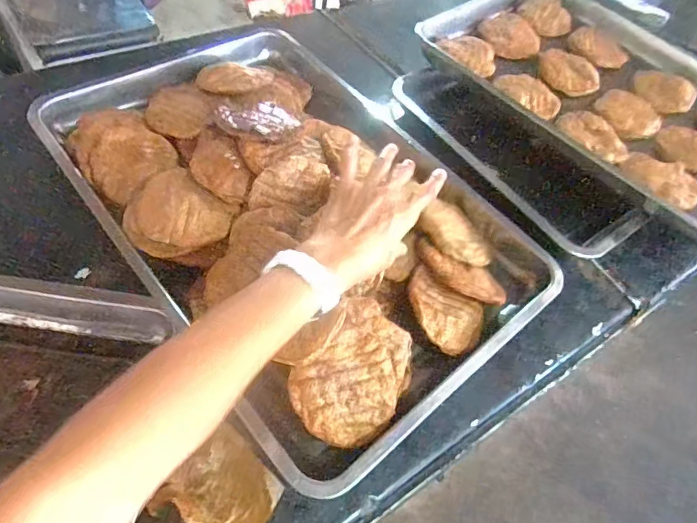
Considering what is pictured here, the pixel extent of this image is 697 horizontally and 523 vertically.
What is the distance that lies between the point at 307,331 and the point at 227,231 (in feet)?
0.53

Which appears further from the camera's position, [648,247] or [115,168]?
[648,247]

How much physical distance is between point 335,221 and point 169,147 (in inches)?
12.90

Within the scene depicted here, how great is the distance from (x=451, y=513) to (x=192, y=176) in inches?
44.23

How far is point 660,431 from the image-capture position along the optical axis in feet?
4.74

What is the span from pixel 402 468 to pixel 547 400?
45.05 inches

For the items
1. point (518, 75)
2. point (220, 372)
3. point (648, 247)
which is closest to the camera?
point (220, 372)

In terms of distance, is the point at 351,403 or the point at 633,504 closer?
the point at 351,403

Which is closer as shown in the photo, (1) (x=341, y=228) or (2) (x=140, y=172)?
(1) (x=341, y=228)

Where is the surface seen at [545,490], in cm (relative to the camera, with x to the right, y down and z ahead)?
(54.5, 63.4, 134.2)

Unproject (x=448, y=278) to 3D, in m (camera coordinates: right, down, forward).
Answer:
(0.106, 0.018, 0.512)

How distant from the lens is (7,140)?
0.64 meters

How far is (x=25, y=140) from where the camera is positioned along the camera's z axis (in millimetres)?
648

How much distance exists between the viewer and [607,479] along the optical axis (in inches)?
54.20

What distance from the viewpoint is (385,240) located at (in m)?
0.40

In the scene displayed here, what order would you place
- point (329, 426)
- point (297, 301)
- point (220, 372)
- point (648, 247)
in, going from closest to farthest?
1. point (220, 372)
2. point (297, 301)
3. point (329, 426)
4. point (648, 247)

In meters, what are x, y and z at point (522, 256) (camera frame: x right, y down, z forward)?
(0.213, -0.006, 0.594)

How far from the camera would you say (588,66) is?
78.9cm

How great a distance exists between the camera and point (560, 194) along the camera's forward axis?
26.36 inches

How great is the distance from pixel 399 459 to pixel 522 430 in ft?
3.55

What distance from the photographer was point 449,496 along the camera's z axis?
127.8 cm

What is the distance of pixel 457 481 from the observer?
129.9 centimetres

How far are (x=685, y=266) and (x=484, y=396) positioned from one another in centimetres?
36.3
